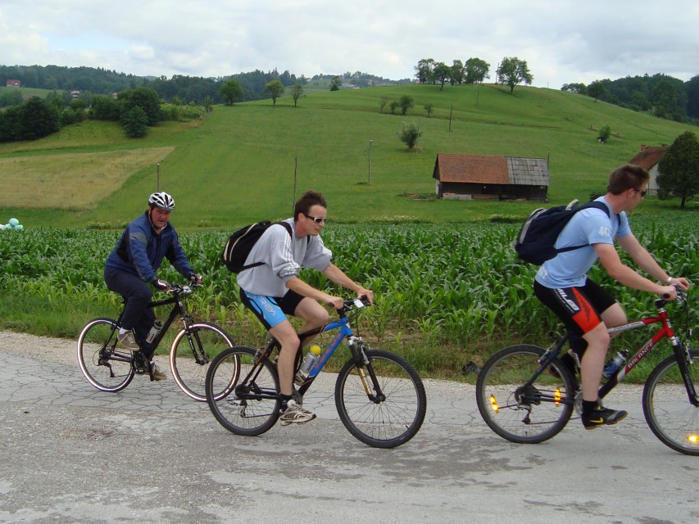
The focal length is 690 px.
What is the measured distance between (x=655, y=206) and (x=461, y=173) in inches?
720

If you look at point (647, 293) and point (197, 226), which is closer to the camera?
point (647, 293)

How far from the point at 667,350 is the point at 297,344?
448 cm

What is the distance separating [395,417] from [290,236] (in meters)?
1.57

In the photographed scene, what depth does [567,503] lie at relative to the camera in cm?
405

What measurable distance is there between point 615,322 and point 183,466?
326 cm

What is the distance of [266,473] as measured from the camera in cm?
464

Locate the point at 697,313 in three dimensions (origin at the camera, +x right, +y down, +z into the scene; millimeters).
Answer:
(4128, 617, 8124)

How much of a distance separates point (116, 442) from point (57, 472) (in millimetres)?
680

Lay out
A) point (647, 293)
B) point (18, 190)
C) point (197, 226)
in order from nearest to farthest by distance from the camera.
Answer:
point (647, 293)
point (197, 226)
point (18, 190)

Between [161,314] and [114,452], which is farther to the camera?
[161,314]

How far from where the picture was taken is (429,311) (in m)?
9.06

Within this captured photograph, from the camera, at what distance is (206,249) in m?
14.0

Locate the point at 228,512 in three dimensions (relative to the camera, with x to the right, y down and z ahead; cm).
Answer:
(-70, 144, 401)

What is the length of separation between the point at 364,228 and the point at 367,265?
62.8ft

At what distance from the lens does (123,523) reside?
12.7ft

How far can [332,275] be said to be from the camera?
555 centimetres

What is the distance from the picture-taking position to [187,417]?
600cm

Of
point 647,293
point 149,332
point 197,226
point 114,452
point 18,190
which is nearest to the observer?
point 114,452

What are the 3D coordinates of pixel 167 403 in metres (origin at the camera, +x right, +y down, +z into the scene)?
(-1.69, 1.32, 6.48)

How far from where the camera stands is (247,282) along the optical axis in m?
5.45

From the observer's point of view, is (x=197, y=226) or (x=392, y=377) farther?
(x=197, y=226)

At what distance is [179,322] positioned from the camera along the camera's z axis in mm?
10529
